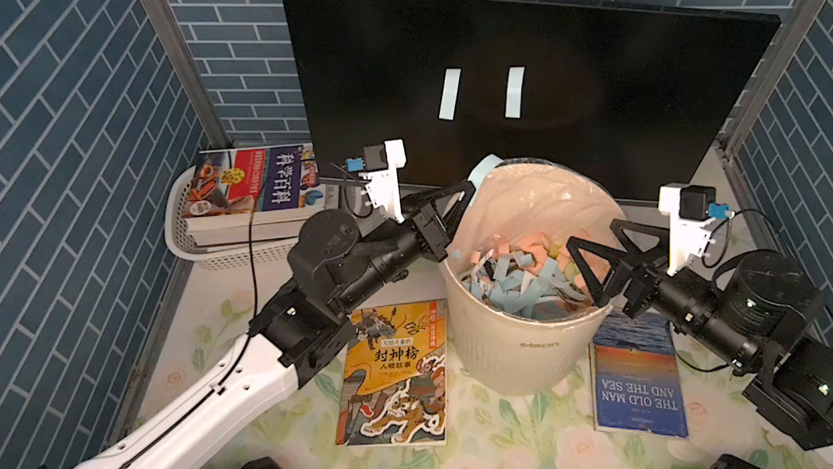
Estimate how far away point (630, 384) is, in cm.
86.9
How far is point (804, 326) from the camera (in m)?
0.44
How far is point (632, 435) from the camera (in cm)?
82.8
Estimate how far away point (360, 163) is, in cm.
57.6
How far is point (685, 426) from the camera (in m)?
0.83
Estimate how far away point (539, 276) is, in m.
0.86
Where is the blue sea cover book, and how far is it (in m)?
(636, 387), 0.864 m
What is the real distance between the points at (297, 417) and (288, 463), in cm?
6.6
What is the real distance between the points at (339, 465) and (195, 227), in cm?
47.5
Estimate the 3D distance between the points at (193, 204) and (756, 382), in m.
0.90
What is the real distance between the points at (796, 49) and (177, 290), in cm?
129.8
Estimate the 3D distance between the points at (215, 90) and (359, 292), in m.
0.79
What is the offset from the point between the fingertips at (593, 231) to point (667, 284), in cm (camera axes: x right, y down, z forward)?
5.7, 4.9, -7.9
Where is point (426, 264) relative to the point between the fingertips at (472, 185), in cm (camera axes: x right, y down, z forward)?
-5.3, 9.0, -3.5
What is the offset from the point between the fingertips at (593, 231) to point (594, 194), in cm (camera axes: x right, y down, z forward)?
3.8, -4.1, 14.1
